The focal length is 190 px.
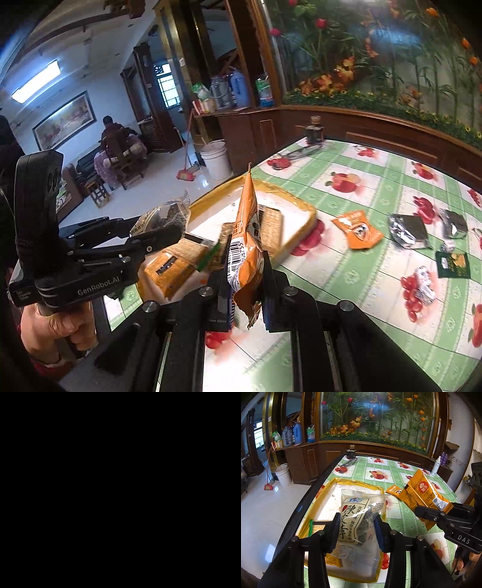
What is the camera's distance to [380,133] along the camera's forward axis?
2.838ft

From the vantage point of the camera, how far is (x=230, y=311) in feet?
0.233

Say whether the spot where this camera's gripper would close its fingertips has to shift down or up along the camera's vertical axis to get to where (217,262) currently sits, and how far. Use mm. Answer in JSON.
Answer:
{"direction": "down", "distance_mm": 43}

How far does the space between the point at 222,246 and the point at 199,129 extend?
83.16 inches

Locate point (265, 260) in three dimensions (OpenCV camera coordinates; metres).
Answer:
(0.012, 0.031, 0.108)

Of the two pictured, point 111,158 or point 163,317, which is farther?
point 111,158

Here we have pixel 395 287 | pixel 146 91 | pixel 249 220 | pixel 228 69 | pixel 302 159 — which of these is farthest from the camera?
pixel 146 91

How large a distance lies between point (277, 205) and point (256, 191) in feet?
0.188

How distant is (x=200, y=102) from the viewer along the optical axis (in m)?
1.721

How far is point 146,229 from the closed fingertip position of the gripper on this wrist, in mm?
100

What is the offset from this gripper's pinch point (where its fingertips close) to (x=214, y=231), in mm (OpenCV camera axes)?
(-60, 8, 214)

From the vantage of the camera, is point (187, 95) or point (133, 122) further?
point (133, 122)

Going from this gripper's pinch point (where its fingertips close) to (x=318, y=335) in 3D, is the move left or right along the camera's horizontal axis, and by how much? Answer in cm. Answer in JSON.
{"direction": "right", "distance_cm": 2.4}

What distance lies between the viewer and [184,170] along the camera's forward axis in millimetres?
2308

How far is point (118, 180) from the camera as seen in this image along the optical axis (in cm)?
262.7

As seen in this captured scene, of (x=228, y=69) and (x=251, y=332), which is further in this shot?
(x=228, y=69)

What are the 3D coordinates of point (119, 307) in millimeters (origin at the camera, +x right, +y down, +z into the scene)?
(-226, 178, 239)

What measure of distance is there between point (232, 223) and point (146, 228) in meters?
0.180

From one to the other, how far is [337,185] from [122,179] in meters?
3.319

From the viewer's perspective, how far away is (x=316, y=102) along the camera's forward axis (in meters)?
1.091

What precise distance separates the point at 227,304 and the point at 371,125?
49.64 inches

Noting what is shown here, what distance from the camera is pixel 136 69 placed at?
2.372m

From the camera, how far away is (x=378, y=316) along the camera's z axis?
0.157 m

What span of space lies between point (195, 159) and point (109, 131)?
154.0cm

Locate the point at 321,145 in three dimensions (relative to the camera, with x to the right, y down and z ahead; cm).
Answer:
(23.4, -19.1, 51.6)

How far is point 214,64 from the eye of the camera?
1.686 meters

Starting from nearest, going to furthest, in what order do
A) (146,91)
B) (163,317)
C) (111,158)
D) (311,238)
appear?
(163,317)
(311,238)
(111,158)
(146,91)
